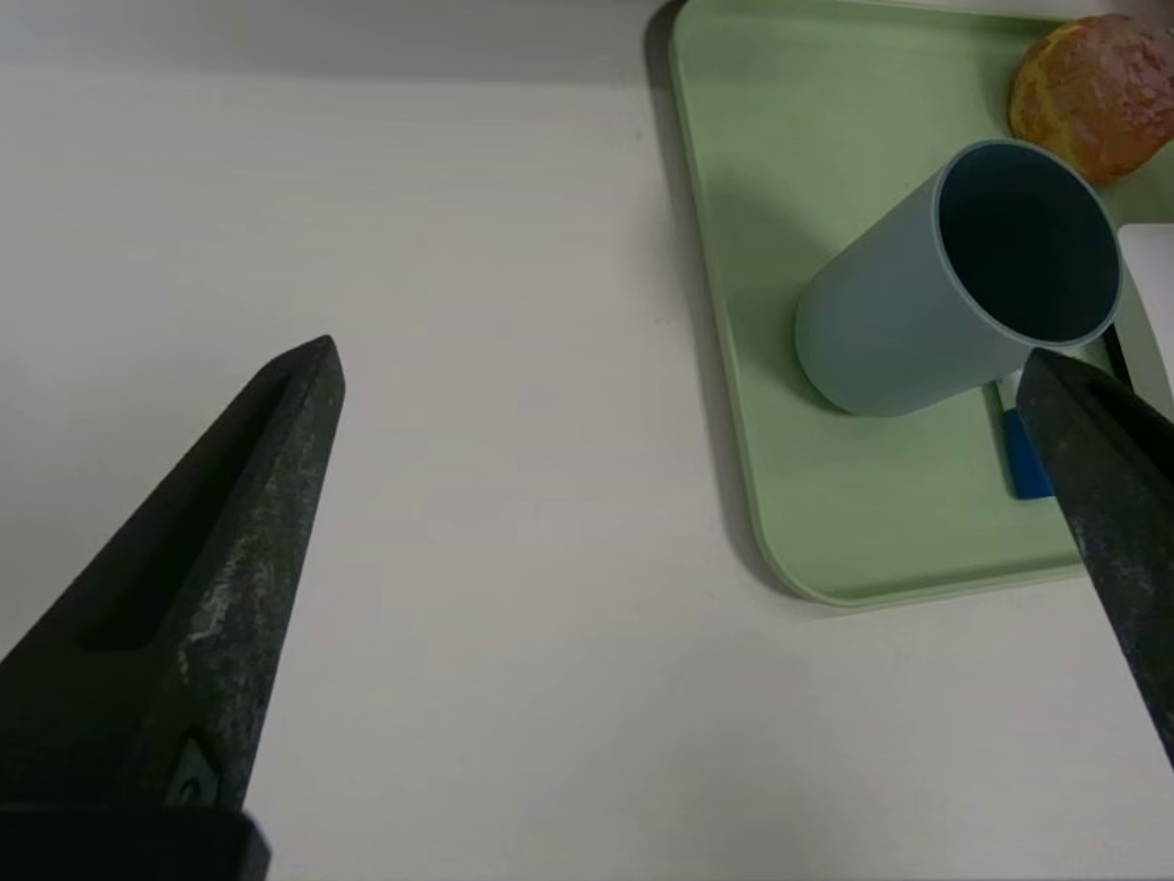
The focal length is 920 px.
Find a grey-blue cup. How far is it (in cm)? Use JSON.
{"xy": [969, 318], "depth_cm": 27.4}
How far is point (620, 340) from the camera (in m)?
0.351
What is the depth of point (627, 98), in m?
0.383
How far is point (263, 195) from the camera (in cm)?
32.7
